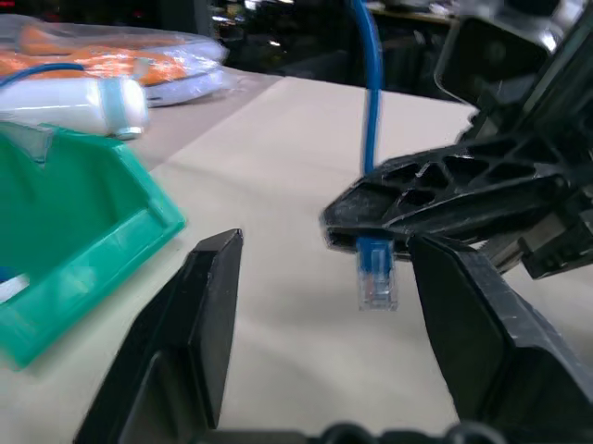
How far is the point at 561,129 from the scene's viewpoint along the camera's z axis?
0.114m

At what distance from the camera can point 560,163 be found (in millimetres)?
108

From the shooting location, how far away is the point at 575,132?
11.2 centimetres

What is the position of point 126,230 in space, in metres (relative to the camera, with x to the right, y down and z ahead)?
(-0.093, 0.004, 0.201)

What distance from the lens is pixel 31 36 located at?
0.418 meters

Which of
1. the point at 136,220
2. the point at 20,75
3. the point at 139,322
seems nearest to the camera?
the point at 139,322

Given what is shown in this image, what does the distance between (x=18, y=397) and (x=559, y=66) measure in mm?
243

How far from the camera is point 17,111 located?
31.8cm

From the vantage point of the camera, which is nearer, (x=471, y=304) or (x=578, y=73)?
(x=471, y=304)

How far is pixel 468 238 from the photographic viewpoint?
0.112 metres

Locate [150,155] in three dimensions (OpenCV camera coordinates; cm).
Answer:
(-14.2, -6.6, 35.8)

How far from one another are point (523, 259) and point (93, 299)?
192mm

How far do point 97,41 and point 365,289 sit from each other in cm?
51.1

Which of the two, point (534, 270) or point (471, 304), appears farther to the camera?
point (534, 270)

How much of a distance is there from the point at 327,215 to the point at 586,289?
0.227 m

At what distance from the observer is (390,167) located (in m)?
0.109

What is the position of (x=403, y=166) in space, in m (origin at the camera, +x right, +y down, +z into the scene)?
(0.032, -0.017, 0.108)

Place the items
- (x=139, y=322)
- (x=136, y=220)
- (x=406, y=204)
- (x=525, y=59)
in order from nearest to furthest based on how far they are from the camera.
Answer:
1. (x=139, y=322)
2. (x=406, y=204)
3. (x=525, y=59)
4. (x=136, y=220)

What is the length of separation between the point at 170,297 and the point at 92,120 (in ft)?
1.164

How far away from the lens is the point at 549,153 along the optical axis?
0.362 ft

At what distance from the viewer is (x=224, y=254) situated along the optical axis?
3.21 inches

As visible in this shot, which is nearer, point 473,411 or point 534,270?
point 473,411

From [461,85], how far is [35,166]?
254mm
